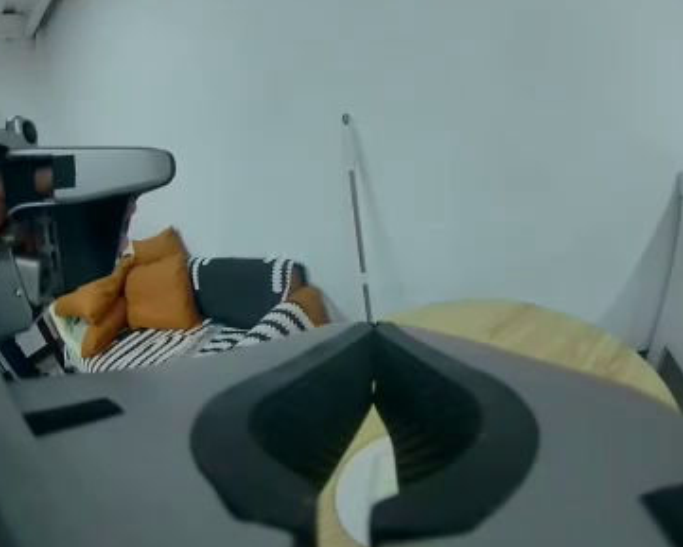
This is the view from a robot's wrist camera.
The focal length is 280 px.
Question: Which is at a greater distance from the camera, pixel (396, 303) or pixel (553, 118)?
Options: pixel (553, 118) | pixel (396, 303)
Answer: pixel (396, 303)

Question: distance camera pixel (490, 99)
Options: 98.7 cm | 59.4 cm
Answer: 59.4 cm

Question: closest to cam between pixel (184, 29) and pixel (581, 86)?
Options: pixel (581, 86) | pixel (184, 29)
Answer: pixel (581, 86)

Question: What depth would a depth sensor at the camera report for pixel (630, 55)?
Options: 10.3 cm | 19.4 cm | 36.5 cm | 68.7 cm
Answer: 36.5 cm

